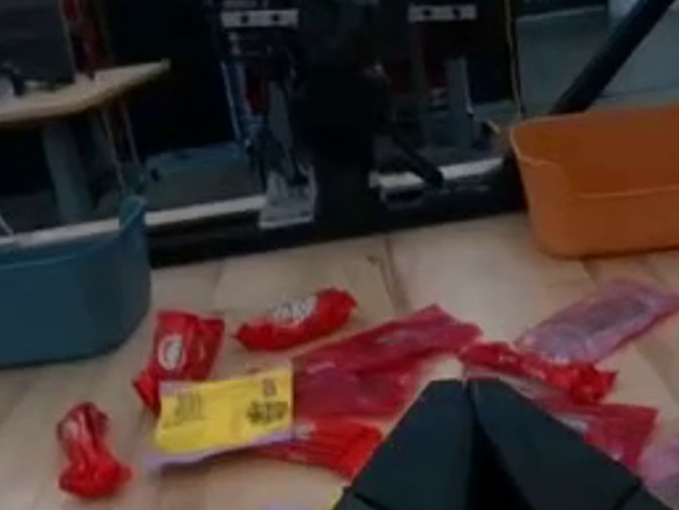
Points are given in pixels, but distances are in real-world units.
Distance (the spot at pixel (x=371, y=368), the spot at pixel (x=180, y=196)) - 348.7 centimeters
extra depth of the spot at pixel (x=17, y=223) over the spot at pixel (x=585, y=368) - 261.9 centimeters
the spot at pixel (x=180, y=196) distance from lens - 389.9 centimeters
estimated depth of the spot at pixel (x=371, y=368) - 50.5 centimeters
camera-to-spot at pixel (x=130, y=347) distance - 61.2 centimeters
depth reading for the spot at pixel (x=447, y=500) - 7.2 centimeters
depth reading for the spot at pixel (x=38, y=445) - 50.4 centimeters
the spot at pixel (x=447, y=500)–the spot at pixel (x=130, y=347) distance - 56.4 centimeters
